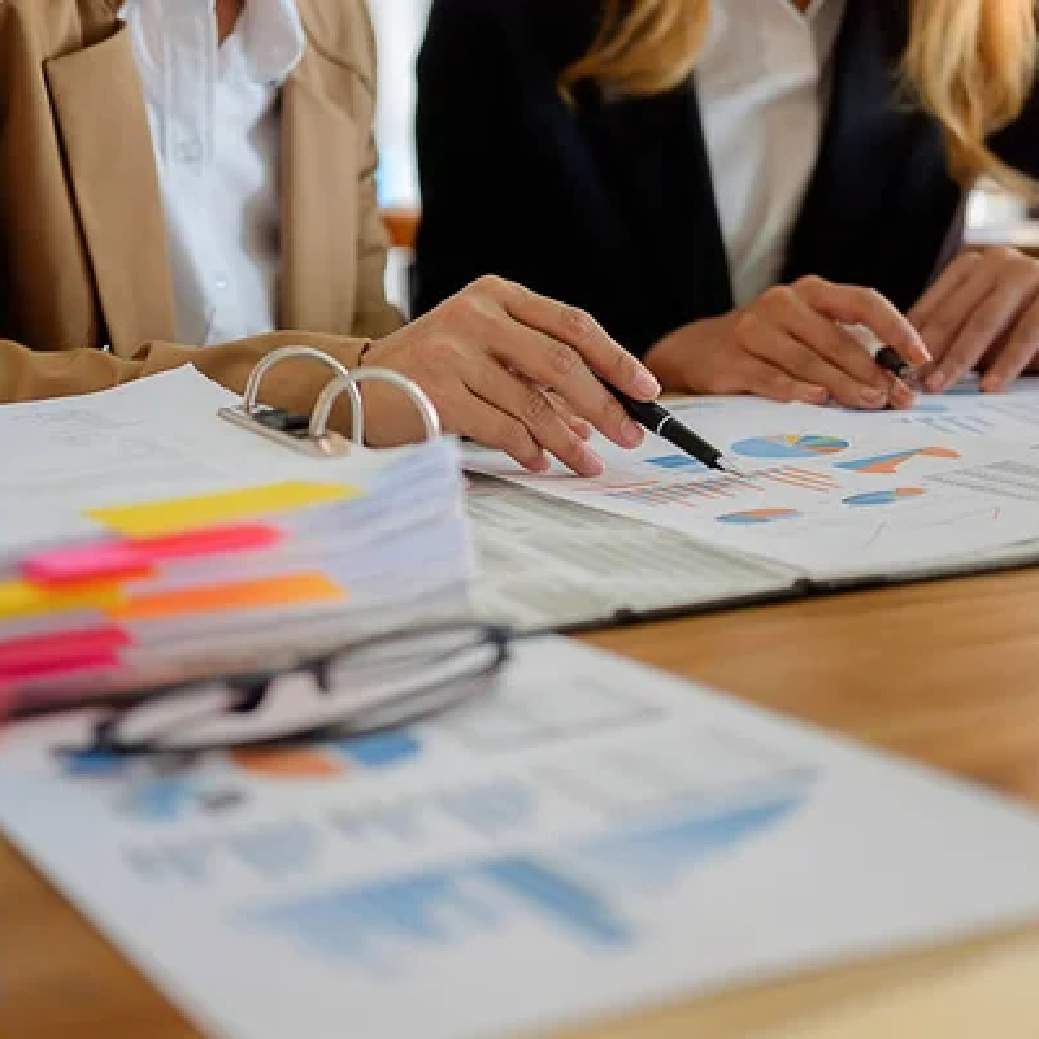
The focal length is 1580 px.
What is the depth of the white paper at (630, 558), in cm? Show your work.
Edges: (467, 492), (803, 590)
Actual size ≈ 12.9 cm
Apparent size = √((803 − 467)² + (590 − 492)²) = 350 px
Distance from the camera = focal length × actual size ÷ apparent size = 1580 × 12.9 ÷ 350 = 58.2 cm
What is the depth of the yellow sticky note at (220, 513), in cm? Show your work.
Edges: (100, 525), (355, 489)
Actual size ≈ 7.5 cm
Apparent size = √((355 − 100)² + (525 − 489)²) = 258 px
Distance from the camera = focal length × actual size ÷ apparent size = 1580 × 7.5 ÷ 258 = 45.9 cm
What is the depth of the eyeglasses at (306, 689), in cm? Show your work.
Edges: (84, 748), (514, 640)
Actual size ≈ 11.9 cm
Apparent size = √((514 − 84)² + (748 − 640)²) = 443 px
Distance from the camera = focal length × actual size ÷ apparent size = 1580 × 11.9 ÷ 443 = 42.4 cm
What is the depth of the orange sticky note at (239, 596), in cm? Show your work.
Edges: (105, 611), (338, 586)
Actual size ≈ 6.6 cm
Apparent size = √((338 − 105)² + (611 − 586)²) = 234 px
Distance from the camera = focal length × actual size ÷ apparent size = 1580 × 6.6 ÷ 234 = 44.6 cm
